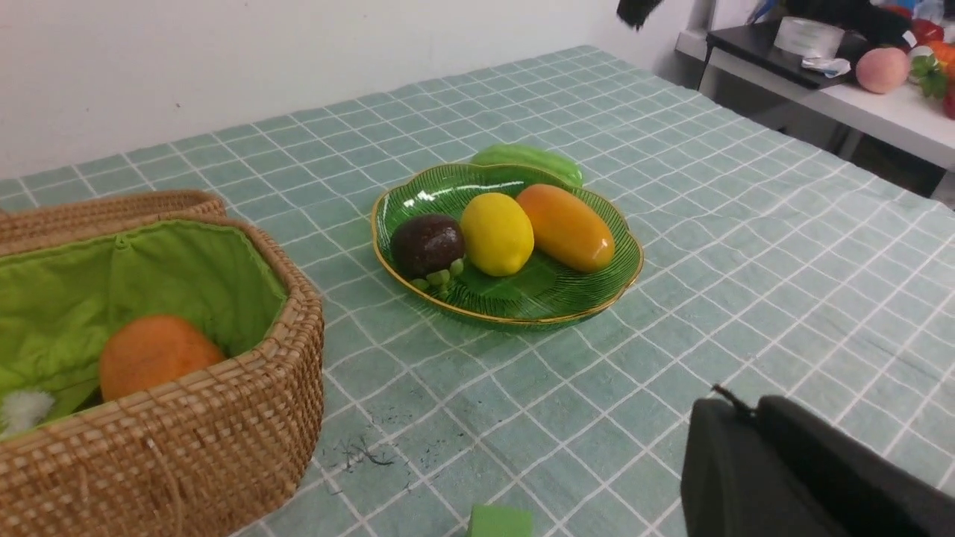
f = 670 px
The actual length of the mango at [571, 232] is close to 10.5cm.
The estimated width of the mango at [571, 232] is 5.8cm.
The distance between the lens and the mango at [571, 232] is 59.6cm.
